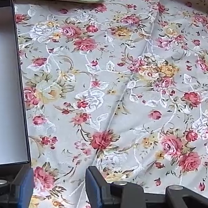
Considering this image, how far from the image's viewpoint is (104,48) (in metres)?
0.333

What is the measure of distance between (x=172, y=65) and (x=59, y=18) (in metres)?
0.171

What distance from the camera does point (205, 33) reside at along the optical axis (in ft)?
1.318

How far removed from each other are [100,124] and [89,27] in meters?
0.148

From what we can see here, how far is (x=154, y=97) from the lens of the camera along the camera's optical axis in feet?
1.014

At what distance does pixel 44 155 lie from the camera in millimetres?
244

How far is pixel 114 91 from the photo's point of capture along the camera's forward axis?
30.0 centimetres

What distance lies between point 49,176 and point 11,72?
129 millimetres

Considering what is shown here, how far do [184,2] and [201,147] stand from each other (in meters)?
0.281

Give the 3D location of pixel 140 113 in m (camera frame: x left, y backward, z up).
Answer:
(-0.042, -0.292, -0.010)

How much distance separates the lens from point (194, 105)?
31.5cm

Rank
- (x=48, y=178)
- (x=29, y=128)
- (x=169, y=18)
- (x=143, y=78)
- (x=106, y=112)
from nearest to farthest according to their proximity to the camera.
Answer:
(x=48, y=178), (x=29, y=128), (x=106, y=112), (x=143, y=78), (x=169, y=18)

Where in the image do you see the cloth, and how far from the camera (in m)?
(172, 76), 0.330 m

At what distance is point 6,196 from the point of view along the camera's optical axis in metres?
0.081

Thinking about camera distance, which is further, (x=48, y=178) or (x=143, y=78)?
(x=143, y=78)

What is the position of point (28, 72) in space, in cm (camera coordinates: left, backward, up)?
(8.8, -28.9, 3.7)

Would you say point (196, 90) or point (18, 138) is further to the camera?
point (196, 90)

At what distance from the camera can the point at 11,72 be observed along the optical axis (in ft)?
0.918
